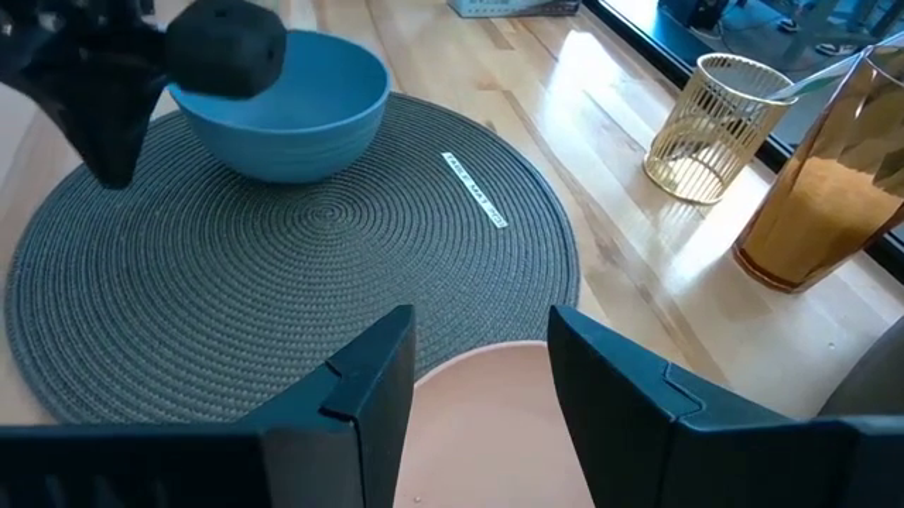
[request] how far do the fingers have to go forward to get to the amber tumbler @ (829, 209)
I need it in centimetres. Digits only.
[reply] 19
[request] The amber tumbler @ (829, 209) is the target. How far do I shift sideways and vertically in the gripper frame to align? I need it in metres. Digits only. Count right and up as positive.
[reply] 0.23, -0.02
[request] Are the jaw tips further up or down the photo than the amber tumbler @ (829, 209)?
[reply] down
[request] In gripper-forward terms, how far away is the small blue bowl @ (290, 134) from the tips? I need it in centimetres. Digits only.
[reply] 20
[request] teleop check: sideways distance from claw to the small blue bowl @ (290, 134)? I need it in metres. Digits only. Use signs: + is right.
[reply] -0.11
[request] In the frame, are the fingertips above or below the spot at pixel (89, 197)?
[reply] below
